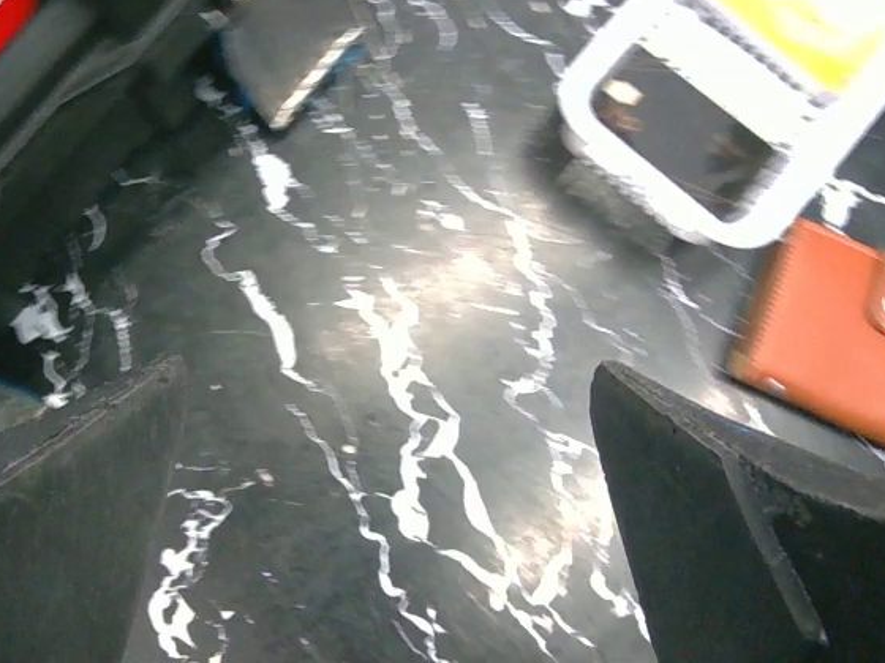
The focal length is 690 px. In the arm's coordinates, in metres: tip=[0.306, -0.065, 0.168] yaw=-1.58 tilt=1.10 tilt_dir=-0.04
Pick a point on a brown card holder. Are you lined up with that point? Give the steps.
Brown card holder: pixel (874, 346)
Going straight down, the gripper lands at: (370, 408)
Offset right in the picture ~ 0.220 m
Offset up in the picture ~ 0.026 m
Picture right, in the arm's axes = (cos(yaw), sin(yaw)) = (cos(-1.58), sin(-1.58)) = (-0.009, -1.000)
Picture up, in the arm's axes = (-sin(yaw), cos(yaw)) = (1.000, -0.009)
Move = offset right * picture right + offset up * picture up = 0.220 * (-0.009, -1.000) + 0.026 * (1.000, -0.009) = (0.024, -0.220) m
New position = tip + move = (0.306, -0.065) + (0.024, -0.220) = (0.330, -0.285) m
Distance to move = sqrt(0.024**2 + (-0.220)**2) = 0.221 m
Lined up (within 0.02 m)? 0.221 >= 0.02, so no
